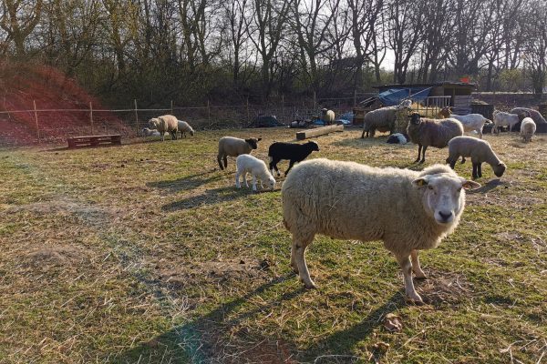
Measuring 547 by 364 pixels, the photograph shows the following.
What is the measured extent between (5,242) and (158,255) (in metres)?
2.53

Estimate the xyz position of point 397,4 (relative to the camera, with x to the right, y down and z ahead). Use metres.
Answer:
(14.14, -20.40, 42.59)

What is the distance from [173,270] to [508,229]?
5306mm

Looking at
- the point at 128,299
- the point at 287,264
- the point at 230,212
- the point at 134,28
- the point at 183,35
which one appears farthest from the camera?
the point at 183,35

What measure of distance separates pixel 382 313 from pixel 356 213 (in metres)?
1.12

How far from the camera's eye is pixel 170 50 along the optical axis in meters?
32.2

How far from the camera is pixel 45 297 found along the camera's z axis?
14.1 ft

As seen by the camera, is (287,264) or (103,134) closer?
(287,264)

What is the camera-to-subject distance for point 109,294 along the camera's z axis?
437 cm

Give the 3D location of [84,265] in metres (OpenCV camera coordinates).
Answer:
(-2.59, 1.14, 5.11)

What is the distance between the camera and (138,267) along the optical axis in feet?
16.6

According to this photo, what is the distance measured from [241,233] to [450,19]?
5039cm

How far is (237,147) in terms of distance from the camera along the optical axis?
11180mm

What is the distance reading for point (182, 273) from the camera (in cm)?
488

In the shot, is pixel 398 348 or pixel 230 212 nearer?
pixel 398 348

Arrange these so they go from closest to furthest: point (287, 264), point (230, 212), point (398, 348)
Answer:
point (398, 348) < point (287, 264) < point (230, 212)

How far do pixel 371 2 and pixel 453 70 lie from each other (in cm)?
1885

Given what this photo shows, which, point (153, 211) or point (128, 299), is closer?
point (128, 299)

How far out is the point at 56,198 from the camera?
8344 millimetres

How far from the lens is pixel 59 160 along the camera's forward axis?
13719 mm

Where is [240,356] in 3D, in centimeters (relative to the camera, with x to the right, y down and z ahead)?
(-30, 158, 338)

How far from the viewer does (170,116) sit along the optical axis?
2089 cm

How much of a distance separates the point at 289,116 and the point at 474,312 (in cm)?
2859
